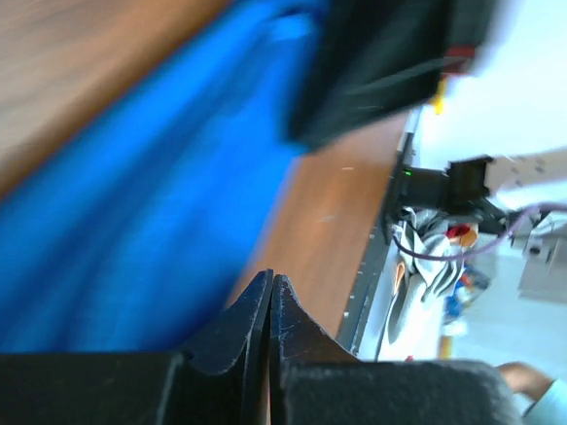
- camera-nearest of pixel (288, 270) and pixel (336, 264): pixel (288, 270)
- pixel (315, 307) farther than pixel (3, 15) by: 22.9 cm
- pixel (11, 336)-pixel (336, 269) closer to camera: pixel (11, 336)
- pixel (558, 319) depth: 197.6 cm
